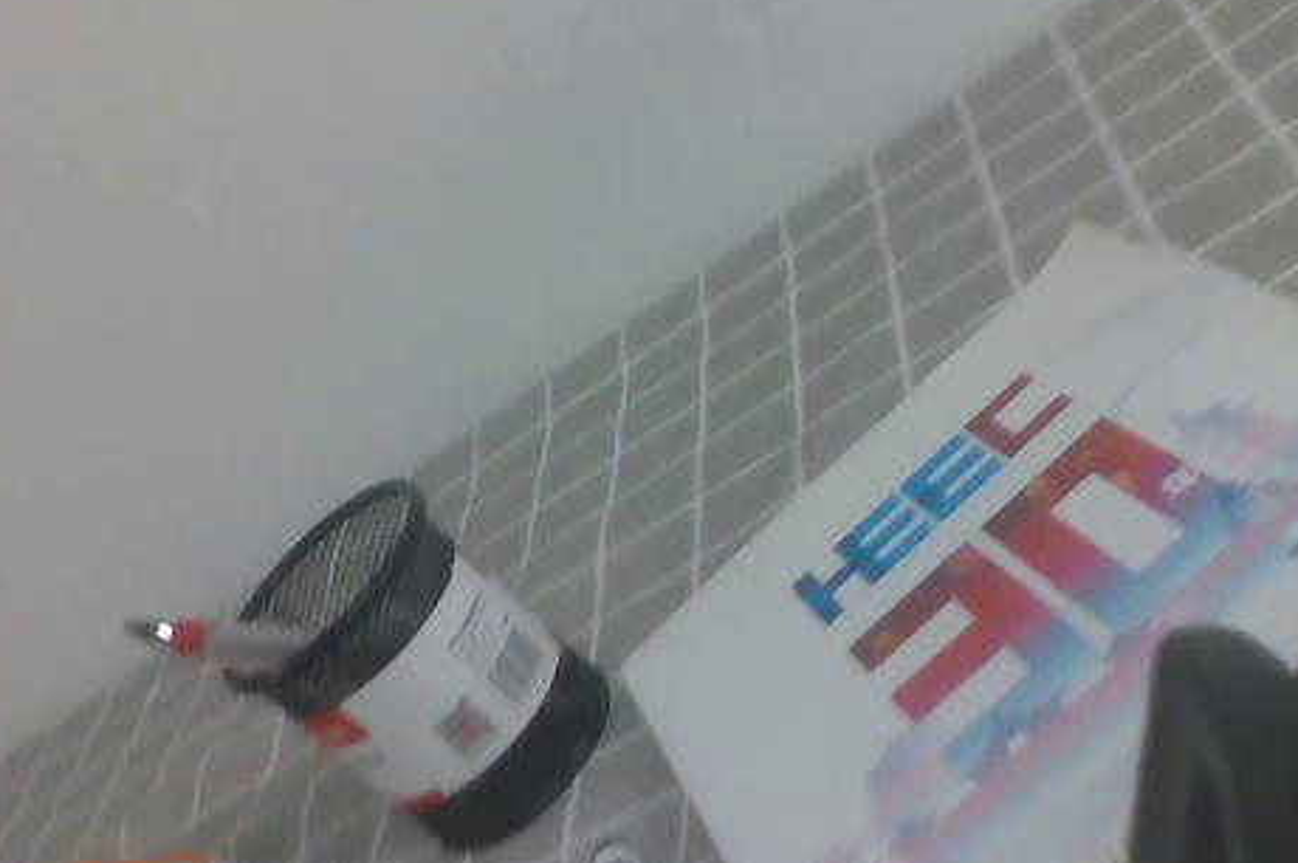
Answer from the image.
sensor-to-pen holder located at [421, 669] distance (inches):
21.3
gripper opening for the pen holder located at [421, 669] (inches):
2.9
3D dist the HEEC booklet located at [1011, 689] to the pen holder located at [421, 669] (inches):
8.0
the HEEC booklet located at [1011, 689] z-depth (inches):
16.2
